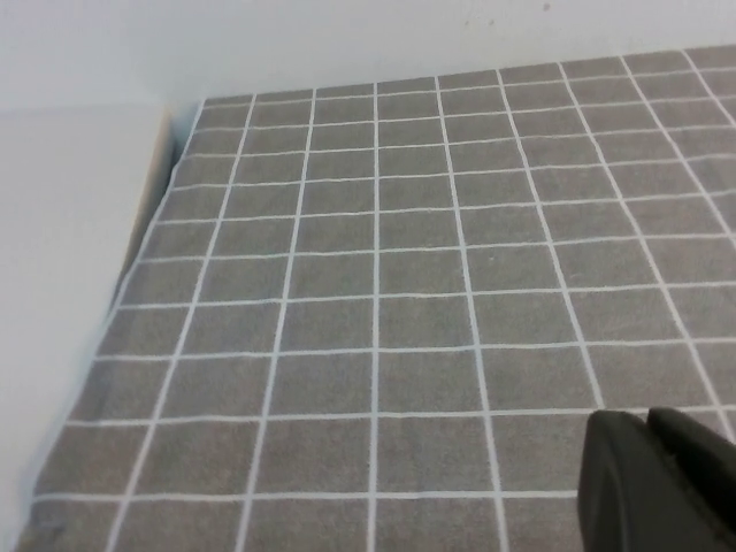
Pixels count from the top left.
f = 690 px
Seen from the camera, point [205, 228] lies at a depth of 43.6 cm.
Measured from the camera, point [610, 85] is 55.1 cm away.
Point [468, 426] lies at roughly 30.8 cm from the camera.
Point [248, 182] has a depth from the camera of 47.6 cm.
